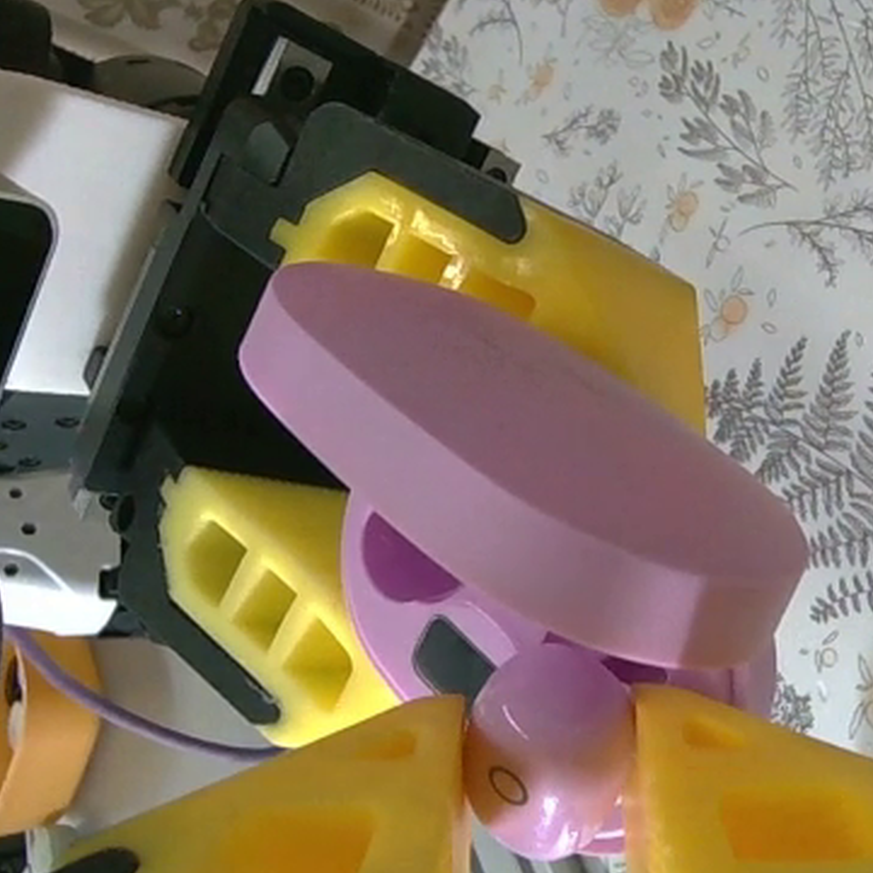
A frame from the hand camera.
[request] What's the z-distance of the lilac earbud at column 554, row 729 from the camera?
A. 6.8 inches
B. 14.7 inches
C. 3.2 inches
[reply] C.
[request] Compute the real length of the lid at column 506, row 453.
A. 2.1 inches
B. 1.3 inches
[reply] A.
[request] distance from camera to the lid at column 506, row 453?
A. 3.0 inches
B. 5.2 inches
C. 9.1 inches
[reply] A.
